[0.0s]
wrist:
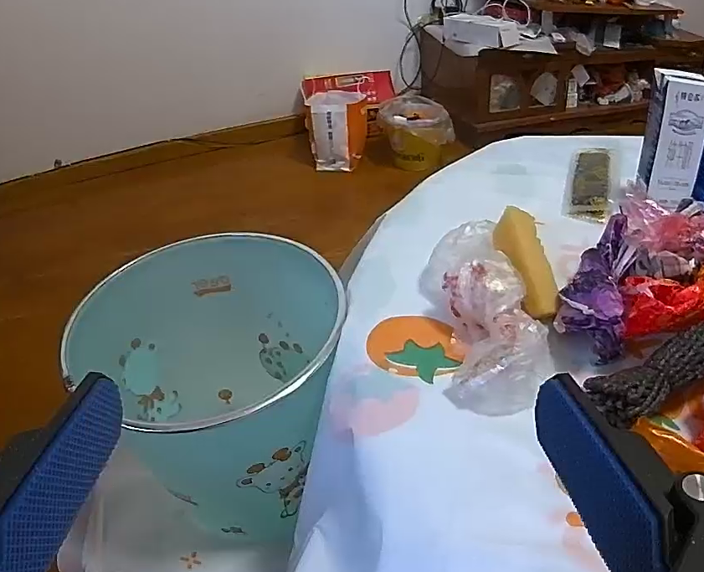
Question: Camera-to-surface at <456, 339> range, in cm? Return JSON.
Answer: {"result_cm": 32.3}

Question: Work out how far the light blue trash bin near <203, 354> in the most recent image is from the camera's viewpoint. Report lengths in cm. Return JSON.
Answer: {"result_cm": 50.9}

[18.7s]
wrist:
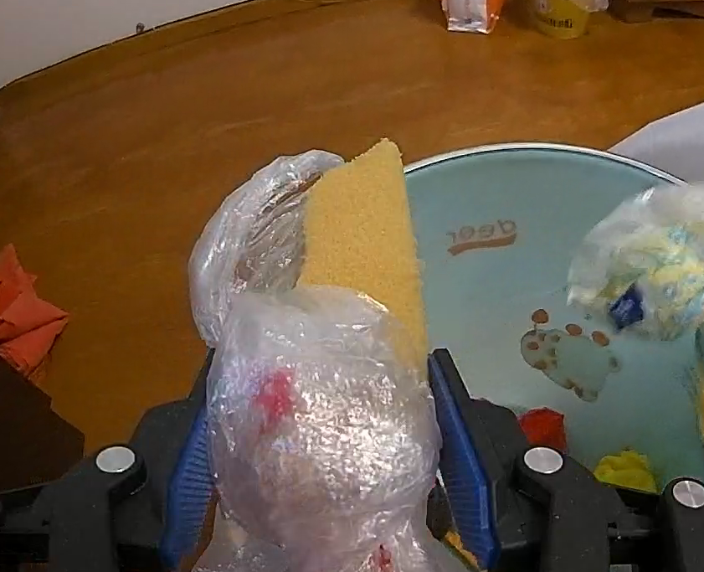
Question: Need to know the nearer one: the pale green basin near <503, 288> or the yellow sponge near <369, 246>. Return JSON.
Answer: {"result": "yellow sponge"}

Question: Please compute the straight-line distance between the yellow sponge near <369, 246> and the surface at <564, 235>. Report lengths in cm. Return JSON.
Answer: {"result_cm": 15.7}

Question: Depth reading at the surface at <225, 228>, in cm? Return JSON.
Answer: {"result_cm": 13.4}

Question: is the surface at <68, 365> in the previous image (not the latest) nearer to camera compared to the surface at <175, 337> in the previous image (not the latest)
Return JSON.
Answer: {"result": true}

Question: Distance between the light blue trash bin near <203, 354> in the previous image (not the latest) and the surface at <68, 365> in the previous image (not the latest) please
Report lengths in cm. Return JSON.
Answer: {"result_cm": 18.2}

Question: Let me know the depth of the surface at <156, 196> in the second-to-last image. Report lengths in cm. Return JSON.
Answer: {"result_cm": 179.8}

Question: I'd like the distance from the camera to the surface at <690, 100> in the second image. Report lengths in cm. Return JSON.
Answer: {"result_cm": 113.7}

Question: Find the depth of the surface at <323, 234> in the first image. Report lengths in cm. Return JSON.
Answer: {"result_cm": 155.0}

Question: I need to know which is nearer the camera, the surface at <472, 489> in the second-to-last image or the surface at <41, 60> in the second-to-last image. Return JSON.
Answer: {"result": "surface at <472, 489> in the second-to-last image"}

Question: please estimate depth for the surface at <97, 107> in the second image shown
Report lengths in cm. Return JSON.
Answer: {"result_cm": 149.2}

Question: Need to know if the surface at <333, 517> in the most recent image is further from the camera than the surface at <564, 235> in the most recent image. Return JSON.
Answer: {"result": false}

